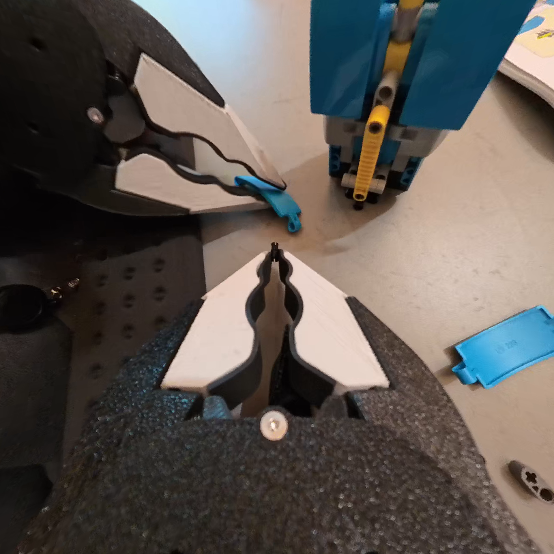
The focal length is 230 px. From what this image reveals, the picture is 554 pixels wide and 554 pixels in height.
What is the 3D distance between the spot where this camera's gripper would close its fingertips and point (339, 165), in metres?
0.08

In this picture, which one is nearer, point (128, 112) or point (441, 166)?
point (128, 112)

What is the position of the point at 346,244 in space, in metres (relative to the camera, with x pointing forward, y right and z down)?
(0.166, 0.049, -0.023)

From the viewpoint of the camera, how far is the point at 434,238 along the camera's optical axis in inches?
6.09

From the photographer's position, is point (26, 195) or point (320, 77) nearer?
point (320, 77)

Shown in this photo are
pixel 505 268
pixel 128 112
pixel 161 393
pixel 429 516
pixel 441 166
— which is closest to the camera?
pixel 429 516

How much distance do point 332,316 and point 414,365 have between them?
29mm

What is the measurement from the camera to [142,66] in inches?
4.17

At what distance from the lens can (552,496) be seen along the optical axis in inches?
4.11

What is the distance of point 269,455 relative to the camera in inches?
1.85

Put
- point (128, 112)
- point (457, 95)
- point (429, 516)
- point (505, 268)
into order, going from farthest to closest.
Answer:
point (505, 268) → point (128, 112) → point (457, 95) → point (429, 516)

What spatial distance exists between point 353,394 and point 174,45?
0.16m

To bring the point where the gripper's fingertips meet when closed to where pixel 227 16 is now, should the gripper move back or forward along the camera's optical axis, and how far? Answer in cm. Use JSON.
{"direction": "forward", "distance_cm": 11.8}

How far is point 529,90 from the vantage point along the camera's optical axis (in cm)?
17.1

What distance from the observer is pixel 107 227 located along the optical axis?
0.610 feet

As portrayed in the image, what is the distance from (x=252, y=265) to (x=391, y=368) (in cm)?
7.4

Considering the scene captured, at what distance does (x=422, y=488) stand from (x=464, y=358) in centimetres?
11.3

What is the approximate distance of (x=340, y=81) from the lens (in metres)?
0.10

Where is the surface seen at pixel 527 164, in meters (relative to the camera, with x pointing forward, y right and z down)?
(0.156, 0.168, -0.076)

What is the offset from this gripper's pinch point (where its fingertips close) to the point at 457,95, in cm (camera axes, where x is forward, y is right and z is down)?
(-6.8, 6.6, -5.1)

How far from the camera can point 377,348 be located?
0.07 m

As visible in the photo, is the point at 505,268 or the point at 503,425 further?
the point at 505,268

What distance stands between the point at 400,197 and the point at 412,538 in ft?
0.58

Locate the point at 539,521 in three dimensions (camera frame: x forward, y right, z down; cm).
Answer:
(10.8, 12.2, 11.4)

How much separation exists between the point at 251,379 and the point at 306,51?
0.30 m

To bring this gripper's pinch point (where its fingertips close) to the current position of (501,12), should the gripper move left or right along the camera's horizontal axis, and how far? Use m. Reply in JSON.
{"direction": "right", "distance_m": 0.065}

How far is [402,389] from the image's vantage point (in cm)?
6.2
